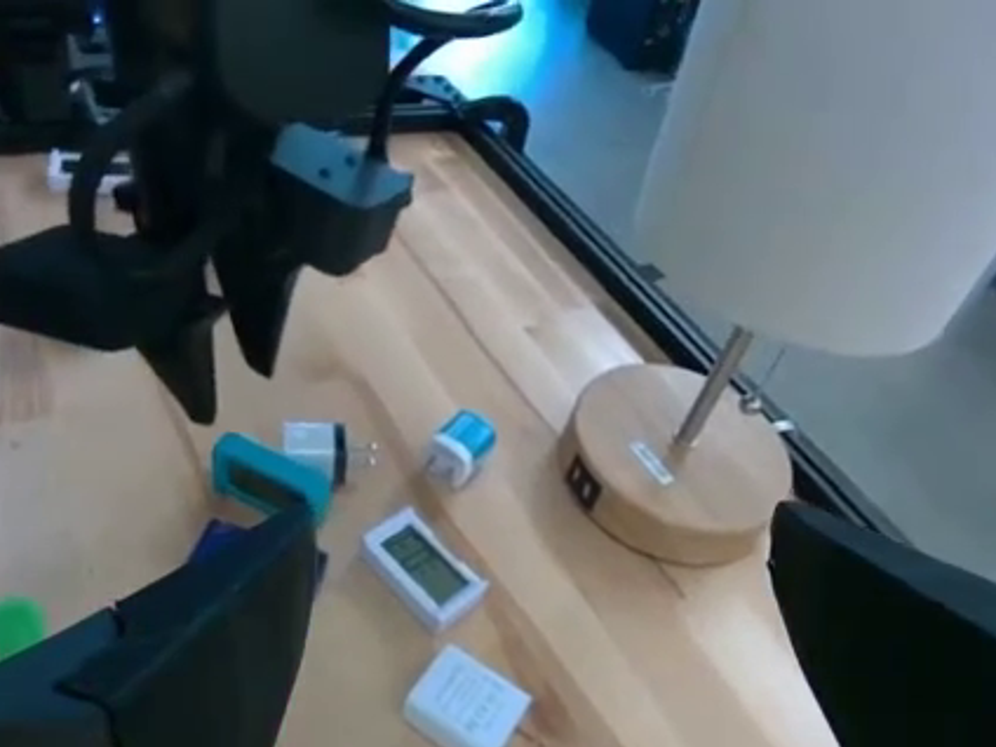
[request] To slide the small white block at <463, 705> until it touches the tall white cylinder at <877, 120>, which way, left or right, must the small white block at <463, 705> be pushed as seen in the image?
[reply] right
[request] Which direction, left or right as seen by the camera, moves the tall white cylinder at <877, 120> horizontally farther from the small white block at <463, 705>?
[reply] right
